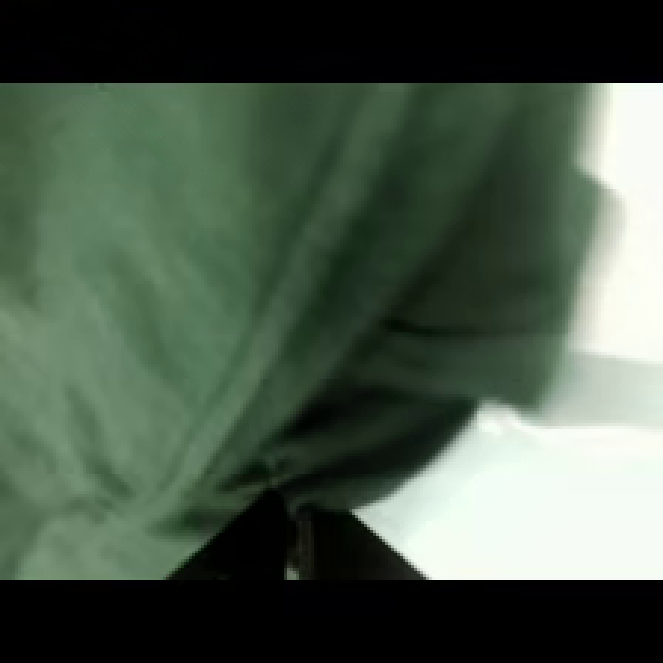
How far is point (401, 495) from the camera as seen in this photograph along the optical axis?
170mm

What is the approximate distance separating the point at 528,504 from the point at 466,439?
0.069 feet

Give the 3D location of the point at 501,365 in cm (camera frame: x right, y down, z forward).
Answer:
(4.3, -0.1, 13.7)

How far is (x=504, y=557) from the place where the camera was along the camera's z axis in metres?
0.167

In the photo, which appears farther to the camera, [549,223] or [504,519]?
[504,519]

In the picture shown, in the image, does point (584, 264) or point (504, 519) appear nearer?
point (584, 264)

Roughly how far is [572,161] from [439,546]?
0.336 feet

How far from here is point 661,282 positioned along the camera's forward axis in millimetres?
111

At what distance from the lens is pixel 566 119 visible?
10.7 cm

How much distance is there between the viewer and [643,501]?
139 millimetres

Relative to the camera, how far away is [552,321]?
126 millimetres

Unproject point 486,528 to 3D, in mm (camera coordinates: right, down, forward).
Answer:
(48, 38, 163)

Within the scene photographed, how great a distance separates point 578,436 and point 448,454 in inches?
1.16

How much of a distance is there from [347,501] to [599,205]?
0.097m

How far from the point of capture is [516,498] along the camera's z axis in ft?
0.505

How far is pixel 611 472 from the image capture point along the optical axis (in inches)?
5.43

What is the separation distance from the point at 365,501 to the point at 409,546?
18 mm

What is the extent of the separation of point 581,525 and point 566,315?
5.3 cm

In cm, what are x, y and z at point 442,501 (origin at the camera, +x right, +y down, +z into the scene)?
(3.8, 3.2, 16.5)

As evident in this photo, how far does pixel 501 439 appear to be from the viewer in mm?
146
